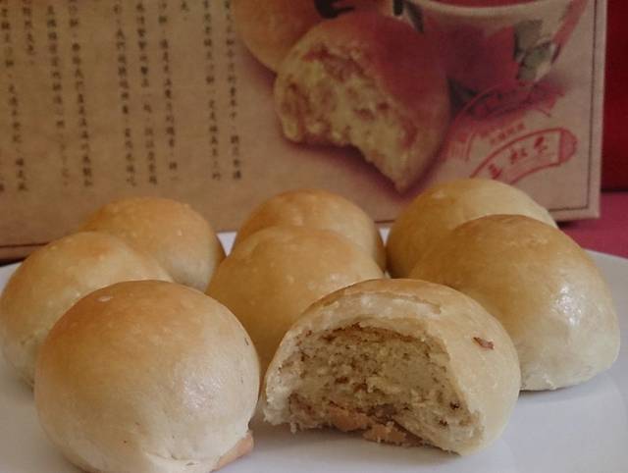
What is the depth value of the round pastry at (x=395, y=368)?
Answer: ~27.8 cm
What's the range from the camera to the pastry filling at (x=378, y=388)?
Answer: ~28.1 cm
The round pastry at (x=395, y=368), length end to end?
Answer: ~5.0 cm
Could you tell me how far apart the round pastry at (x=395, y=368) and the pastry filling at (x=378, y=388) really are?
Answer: ~0.6 cm
